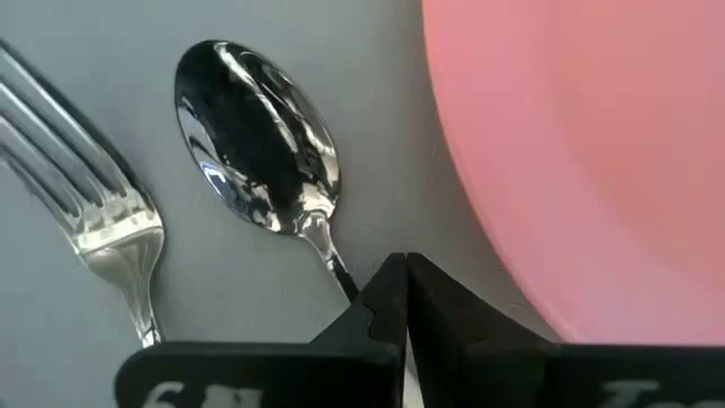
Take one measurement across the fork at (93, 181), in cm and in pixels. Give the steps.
Physical size ≈ 2.3 cm
Opposite edges: (52, 214), (118, 163)
Size in the image = √((118 − 52)² + (214 − 163)²) = 83 px
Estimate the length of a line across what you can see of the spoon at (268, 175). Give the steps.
Physical size ≈ 3.4 cm
Opposite edges: (229, 207), (328, 129)
Size in the image = √((328 − 229)² + (207 − 129)²) = 126 px
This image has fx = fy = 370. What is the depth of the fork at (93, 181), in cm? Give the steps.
Depth = focal length × physical size ÷ size in the image = 370 × 2.3 ÷ 83 = 10.3 cm
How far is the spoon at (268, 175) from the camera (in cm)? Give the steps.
Depth = focal length × physical size ÷ size in the image = 370 × 3.4 ÷ 126 = 10.0 cm
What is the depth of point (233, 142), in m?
0.10
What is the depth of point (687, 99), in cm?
10.6
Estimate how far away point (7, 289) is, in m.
0.10
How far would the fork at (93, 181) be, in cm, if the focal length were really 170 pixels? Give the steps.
Depth = focal length × physical size ÷ size in the image = 170 × 2.3 ÷ 83 = 4.7 cm
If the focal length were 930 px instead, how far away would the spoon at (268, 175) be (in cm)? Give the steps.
Depth = focal length × physical size ÷ size in the image = 930 × 3.4 ÷ 126 = 25.1 cm
